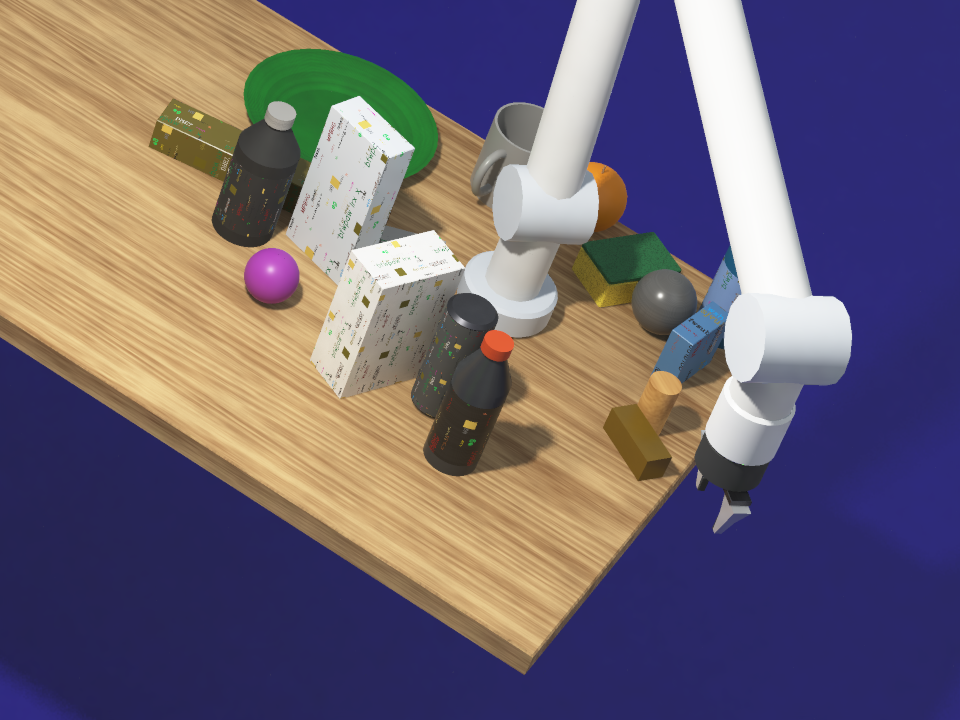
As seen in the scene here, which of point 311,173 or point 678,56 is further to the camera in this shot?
point 678,56

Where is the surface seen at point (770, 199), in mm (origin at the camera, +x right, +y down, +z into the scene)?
(258, -142, 2919)

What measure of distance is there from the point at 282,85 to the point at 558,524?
653mm

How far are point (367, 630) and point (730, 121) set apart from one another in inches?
53.42

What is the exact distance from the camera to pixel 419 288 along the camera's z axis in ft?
10.61

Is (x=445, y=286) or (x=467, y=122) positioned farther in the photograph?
(x=467, y=122)

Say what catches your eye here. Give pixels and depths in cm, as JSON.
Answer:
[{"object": "sponge", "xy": [620, 266], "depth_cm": 352.0}, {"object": "bottle", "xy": [470, 407], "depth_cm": 320.5}]

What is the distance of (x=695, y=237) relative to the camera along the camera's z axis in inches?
193.78

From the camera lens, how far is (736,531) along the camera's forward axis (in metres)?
4.48

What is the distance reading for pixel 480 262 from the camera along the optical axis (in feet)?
11.36

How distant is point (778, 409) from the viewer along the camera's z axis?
2902 mm

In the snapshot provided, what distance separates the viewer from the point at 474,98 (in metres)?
5.00

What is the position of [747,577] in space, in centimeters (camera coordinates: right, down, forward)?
(36.0, 29.2, 442.5)

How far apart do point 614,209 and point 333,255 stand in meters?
0.34

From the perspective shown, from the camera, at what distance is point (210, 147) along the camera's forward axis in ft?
11.36

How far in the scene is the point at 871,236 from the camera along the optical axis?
5.06 m

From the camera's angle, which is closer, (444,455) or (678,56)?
(444,455)

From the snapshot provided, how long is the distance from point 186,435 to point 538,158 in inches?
18.22
